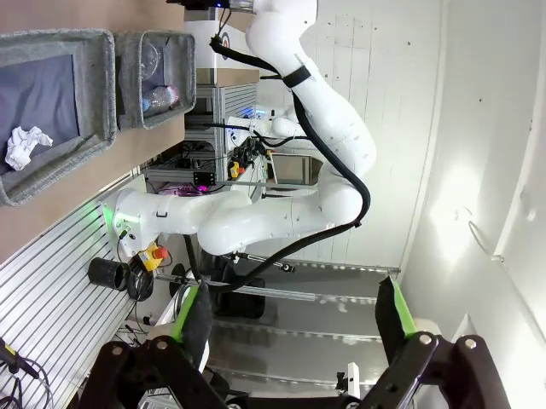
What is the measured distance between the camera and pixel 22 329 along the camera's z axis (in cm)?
48.2

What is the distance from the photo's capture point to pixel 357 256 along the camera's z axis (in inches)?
159.31

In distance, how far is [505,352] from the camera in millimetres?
1470

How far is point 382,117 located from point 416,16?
1.231 metres

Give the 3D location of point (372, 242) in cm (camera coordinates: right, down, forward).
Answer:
(124.7, 42.1, 390.8)

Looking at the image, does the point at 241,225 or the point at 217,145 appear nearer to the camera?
the point at 241,225

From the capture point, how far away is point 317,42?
2988 millimetres

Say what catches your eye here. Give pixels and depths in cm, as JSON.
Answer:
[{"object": "paper ball", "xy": [24, 145], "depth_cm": 34.1}]

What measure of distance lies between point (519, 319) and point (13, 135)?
2.320 m

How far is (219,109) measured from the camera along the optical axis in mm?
1770

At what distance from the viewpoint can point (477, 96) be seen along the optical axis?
2141 mm

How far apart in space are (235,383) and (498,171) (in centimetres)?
295.7

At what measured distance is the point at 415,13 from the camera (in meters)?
2.590

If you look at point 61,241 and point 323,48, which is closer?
point 61,241

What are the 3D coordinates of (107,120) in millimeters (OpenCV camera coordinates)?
(-315, -167, 502)

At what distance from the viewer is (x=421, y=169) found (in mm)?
3346

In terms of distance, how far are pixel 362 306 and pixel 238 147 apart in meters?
2.508
